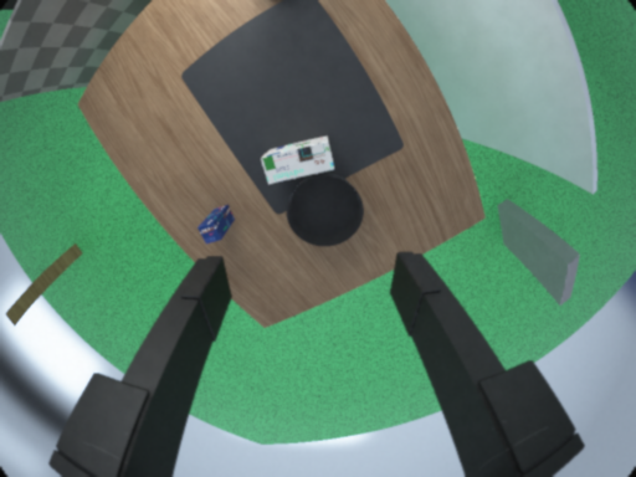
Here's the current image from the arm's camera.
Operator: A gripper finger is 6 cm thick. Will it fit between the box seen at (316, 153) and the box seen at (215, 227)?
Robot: yes
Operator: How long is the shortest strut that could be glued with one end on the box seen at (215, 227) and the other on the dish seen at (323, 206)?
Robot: 11 cm
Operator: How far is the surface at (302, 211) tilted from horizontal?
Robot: 0°
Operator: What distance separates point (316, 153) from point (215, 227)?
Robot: 19 cm
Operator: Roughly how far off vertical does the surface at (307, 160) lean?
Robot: 90°
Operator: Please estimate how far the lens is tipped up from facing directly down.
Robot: 30°
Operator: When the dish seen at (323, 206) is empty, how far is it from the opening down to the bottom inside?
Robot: 3 cm
